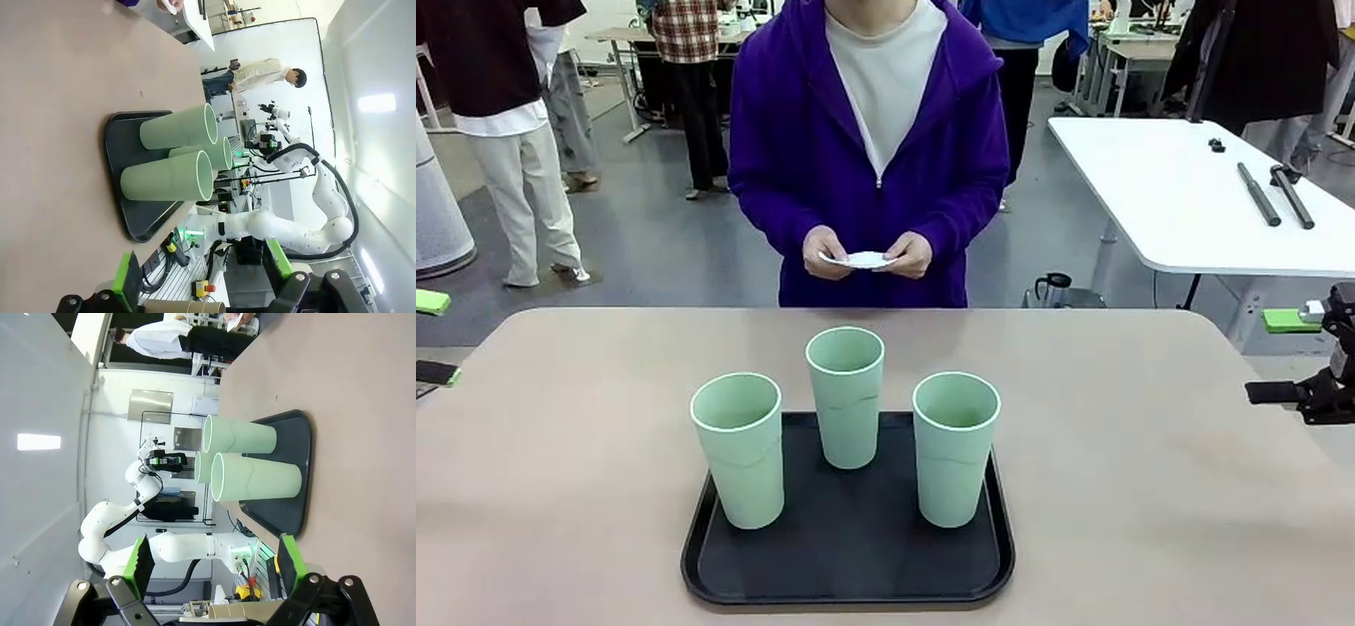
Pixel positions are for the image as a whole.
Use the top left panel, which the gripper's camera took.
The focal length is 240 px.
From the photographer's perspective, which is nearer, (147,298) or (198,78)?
(147,298)

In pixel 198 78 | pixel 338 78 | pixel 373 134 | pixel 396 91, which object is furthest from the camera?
pixel 338 78

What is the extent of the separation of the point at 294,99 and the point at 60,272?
3.453 m

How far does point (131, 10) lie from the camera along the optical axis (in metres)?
0.494

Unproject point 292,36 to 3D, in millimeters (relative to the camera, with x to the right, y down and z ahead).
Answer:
(1284, -1798, 2921)

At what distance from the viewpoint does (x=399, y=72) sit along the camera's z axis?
2045 mm

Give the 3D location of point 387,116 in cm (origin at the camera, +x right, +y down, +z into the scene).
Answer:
(251.7, -60.9, 249.9)

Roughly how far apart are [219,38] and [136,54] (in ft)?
9.650

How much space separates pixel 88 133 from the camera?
350 mm

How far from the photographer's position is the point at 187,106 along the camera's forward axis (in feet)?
2.702

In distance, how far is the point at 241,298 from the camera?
323.5cm

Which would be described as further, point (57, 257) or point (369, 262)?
point (369, 262)

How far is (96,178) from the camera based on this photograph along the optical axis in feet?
1.173

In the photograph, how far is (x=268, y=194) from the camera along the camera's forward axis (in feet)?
8.838

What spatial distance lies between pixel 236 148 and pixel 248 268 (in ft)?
7.731

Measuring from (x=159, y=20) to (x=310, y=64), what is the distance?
217.1 centimetres

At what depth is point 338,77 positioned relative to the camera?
3709 millimetres
